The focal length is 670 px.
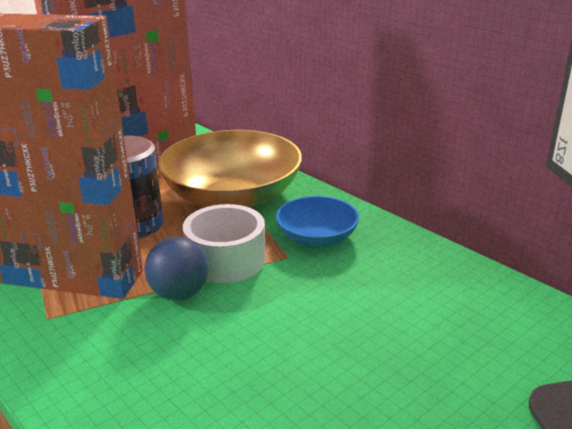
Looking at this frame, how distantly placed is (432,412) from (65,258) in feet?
1.295

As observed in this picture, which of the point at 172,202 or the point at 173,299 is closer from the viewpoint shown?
the point at 173,299

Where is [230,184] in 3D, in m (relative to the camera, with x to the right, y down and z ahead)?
(-0.078, -0.042, 0.924)

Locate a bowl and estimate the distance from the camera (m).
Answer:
(230,168), 0.954 m

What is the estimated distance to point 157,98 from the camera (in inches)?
36.68

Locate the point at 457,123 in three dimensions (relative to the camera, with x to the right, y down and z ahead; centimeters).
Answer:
(27.5, -14.5, 108.5)

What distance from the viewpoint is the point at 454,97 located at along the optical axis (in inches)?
42.20

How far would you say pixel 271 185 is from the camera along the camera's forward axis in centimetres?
81.6

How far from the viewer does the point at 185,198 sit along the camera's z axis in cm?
83.5

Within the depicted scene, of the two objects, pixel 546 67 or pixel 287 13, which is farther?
pixel 287 13

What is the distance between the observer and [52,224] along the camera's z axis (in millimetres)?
672

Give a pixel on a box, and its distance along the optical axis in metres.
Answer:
[24,145], 0.631 metres

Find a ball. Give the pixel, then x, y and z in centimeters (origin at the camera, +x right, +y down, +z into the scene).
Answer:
(176, 268), at (-10.9, 5.4, 66.0)

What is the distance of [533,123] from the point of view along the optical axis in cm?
98.7

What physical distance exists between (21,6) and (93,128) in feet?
3.616

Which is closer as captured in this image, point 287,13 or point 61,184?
point 61,184

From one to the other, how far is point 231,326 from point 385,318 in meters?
0.154

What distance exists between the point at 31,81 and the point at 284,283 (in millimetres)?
330

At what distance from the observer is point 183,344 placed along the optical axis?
0.642 meters

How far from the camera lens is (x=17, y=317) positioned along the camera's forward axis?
0.679m
